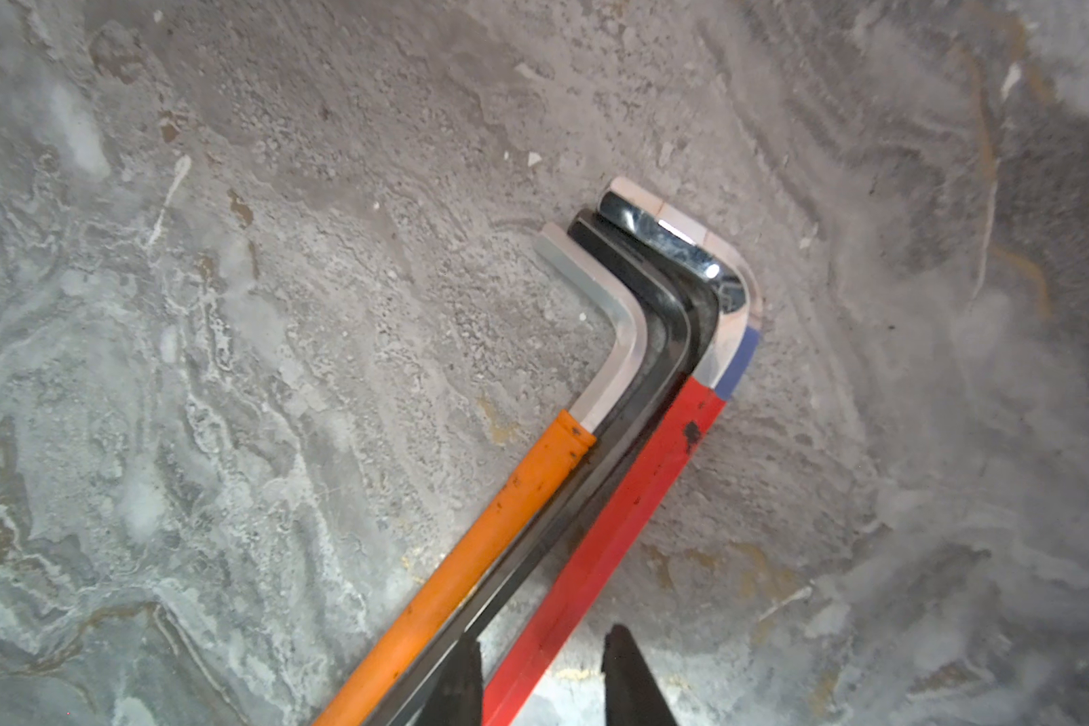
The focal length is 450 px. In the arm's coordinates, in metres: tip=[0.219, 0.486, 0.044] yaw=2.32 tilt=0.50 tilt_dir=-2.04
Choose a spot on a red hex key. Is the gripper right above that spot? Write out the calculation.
Red hex key: at (626, 504)
Going straight down, the gripper lands at: (545, 610)
Gap right in the picture ≈ 0.020 m
Gap up in the picture ≈ 0.025 m
Picture right, in the arm's axes = (cos(yaw), sin(yaw)) = (cos(2.32), sin(2.32)) = (-0.681, 0.732)
Picture up, in the arm's axes = (-sin(yaw), cos(yaw)) = (-0.732, -0.681)
Move = gap right × picture right + gap up × picture up = 0.020 × (-0.681, 0.732) + 0.025 × (-0.732, -0.681) = (-0.032, -0.002) m
Target = tip + move = (0.219, 0.486) + (-0.032, -0.002) = (0.187, 0.484) m
Length of the move = √((-0.032)² + (-0.002)²) = 0.032 m
Lined up (within 0.02 m)? 0.032 ≥ 0.02, so no
